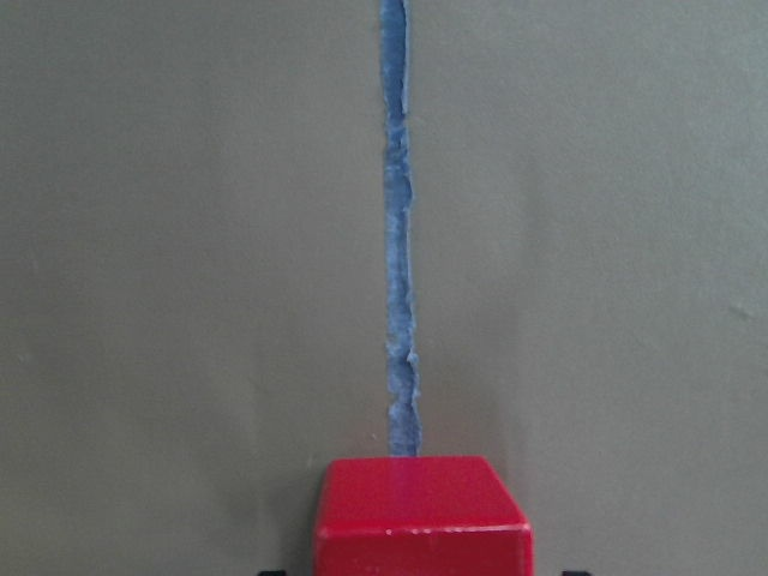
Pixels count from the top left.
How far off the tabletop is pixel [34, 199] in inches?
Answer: 0.0
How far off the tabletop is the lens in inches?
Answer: 6.8
